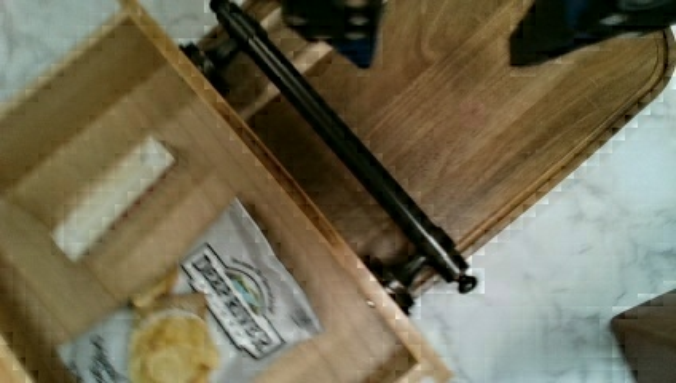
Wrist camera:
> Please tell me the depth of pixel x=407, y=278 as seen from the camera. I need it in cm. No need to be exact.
34 centimetres
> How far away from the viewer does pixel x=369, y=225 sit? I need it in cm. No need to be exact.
43 centimetres
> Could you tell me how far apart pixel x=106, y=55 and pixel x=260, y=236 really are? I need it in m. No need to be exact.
0.19 metres
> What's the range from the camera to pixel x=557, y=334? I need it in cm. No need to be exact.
42 centimetres
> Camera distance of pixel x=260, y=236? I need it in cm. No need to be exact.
40 centimetres
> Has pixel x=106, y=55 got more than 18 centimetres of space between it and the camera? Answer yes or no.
Yes
